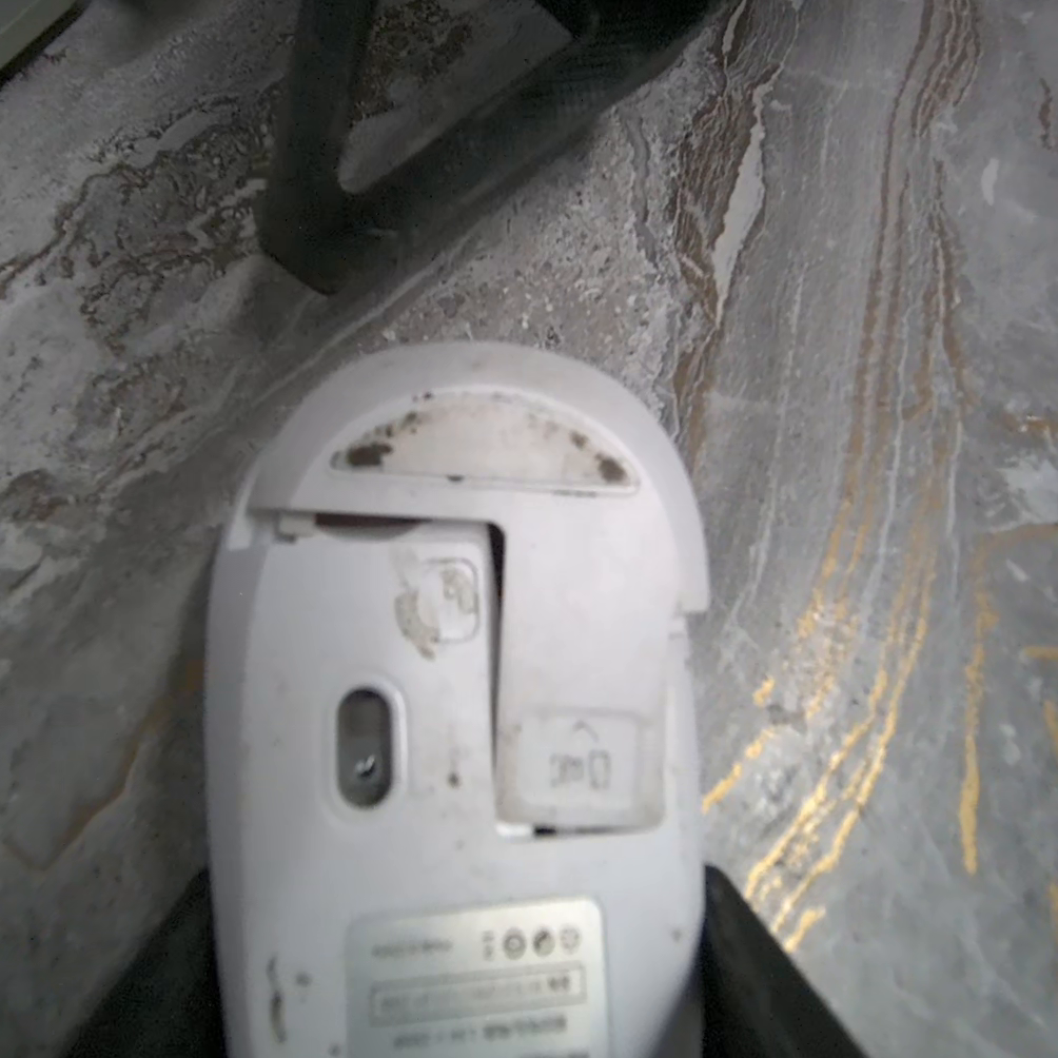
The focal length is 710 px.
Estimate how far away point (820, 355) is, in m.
0.140
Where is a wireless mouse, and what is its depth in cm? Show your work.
Position in the image: (457, 589)
Edges: (207, 761), (697, 761)
Apparent size = 697 - 207 = 490 px
True size ≈ 5.5 cm
Depth = focal length · true size / apparent size = 710 · 5.5 / 490 = 8.0 cm
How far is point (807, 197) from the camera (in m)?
0.158
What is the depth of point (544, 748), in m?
0.078
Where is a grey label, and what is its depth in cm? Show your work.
Position in the image: (478, 993)
Edges: (348, 1032), (606, 1007)
Apparent size = √((606 - 348)² + (1032 - 1007)²) = 259 px
True size ≈ 2.7 cm
Depth = focal length · true size / apparent size = 710 · 2.7 / 259 = 7.4 cm
